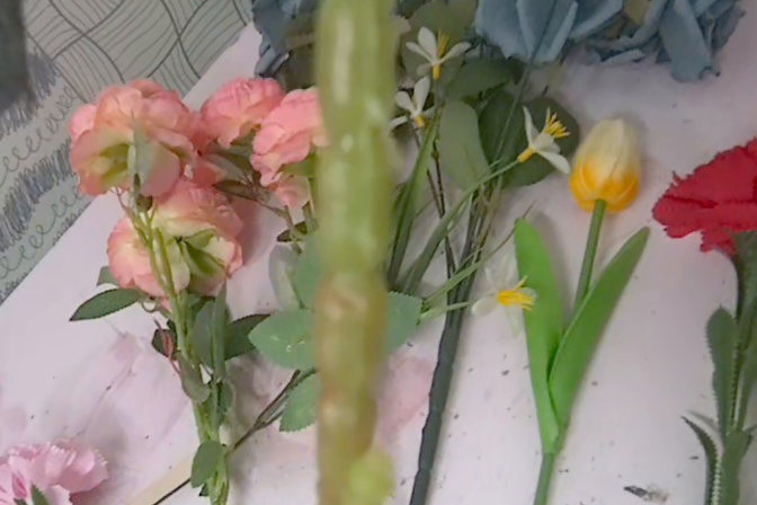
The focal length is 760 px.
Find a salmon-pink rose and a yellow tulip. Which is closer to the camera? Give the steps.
Salmon-pink rose: at (194, 223), depth ≈ 42.6 cm
Yellow tulip: at (607, 162), depth ≈ 35.6 cm
Compare the depths: 35.6 < 42.6
Closer to the camera: yellow tulip
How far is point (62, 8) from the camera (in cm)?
52.8
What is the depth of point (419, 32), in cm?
42.7
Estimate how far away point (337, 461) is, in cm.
6.1
